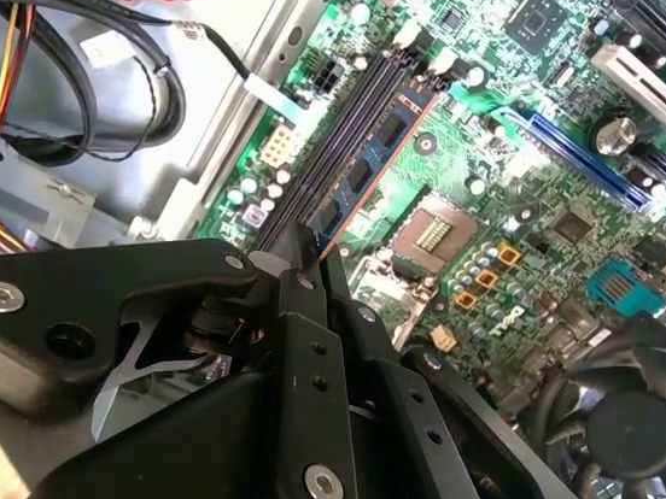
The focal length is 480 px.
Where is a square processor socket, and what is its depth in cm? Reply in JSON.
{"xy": [437, 230], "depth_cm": 27.5}
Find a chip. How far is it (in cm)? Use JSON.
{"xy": [538, 17], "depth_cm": 22.1}
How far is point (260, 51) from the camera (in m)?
0.240
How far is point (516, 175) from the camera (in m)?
0.260
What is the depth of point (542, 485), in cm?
8.6
